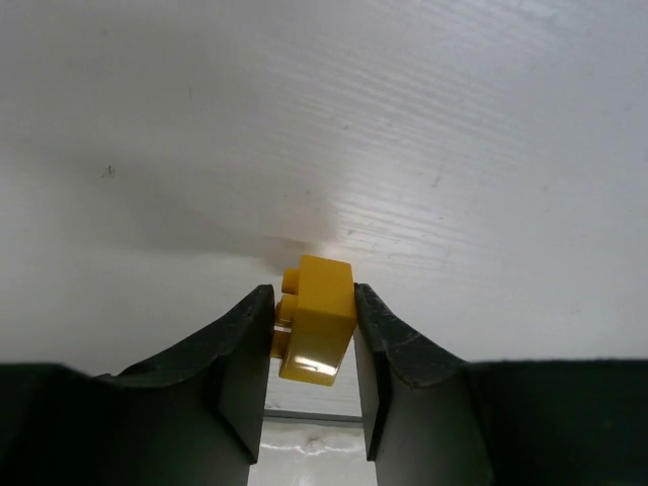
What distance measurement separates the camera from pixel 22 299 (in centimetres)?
15.9

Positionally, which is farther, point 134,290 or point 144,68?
point 134,290

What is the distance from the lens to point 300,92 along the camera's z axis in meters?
0.136

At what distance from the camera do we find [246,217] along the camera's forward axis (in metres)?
0.156

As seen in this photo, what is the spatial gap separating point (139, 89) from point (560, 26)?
0.146 metres

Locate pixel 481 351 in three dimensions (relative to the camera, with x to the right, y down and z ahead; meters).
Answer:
(0.084, 0.056, 0.216)

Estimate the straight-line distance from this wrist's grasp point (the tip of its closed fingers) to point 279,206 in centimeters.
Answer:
3.6

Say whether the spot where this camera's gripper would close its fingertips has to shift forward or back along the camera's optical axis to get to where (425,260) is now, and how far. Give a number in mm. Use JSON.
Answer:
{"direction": "forward", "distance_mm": 30}

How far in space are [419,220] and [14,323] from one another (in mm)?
175

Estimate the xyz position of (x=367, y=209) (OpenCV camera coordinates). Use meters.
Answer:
(0.016, -0.016, 0.162)

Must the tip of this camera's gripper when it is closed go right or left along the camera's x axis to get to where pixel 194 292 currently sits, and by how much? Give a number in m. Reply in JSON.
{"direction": "left", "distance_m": 0.051}

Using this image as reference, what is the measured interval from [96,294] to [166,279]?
29 mm

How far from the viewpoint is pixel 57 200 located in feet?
0.465

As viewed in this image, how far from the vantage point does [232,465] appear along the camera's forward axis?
87mm

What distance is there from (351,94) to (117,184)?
9.0 cm

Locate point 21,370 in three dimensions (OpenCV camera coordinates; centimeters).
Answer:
(-2.6, 1.0, 3.4)

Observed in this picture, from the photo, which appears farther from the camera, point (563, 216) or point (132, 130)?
point (563, 216)

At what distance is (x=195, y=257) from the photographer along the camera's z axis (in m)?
0.161

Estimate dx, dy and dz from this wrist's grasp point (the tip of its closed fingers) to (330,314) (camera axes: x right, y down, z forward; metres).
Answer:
(0.007, 0.005, -0.019)

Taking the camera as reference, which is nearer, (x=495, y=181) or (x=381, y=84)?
(x=381, y=84)

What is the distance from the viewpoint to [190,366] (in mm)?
75

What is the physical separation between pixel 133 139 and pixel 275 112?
5.0 cm

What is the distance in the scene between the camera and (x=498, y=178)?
0.164m

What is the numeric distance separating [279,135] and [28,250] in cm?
10.5

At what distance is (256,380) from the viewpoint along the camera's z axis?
0.115m

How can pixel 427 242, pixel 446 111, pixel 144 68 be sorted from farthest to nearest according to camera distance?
pixel 427 242
pixel 446 111
pixel 144 68

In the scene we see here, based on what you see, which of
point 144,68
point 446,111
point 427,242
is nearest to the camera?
point 144,68
